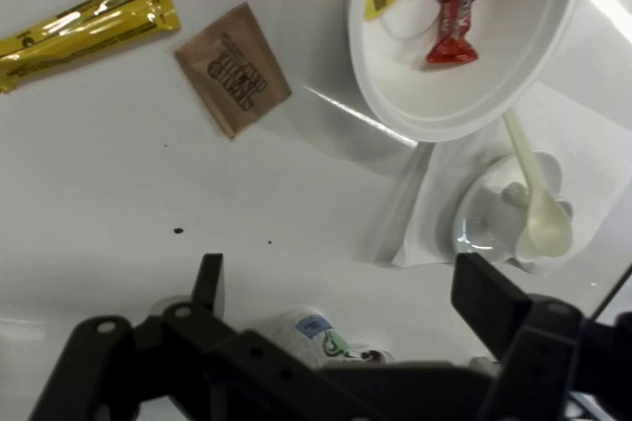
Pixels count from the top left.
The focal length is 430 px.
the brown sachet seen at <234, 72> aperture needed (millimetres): 52
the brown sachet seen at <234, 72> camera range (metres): 0.25
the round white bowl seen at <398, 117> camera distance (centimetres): 25
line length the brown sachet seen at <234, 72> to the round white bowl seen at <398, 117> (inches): 4
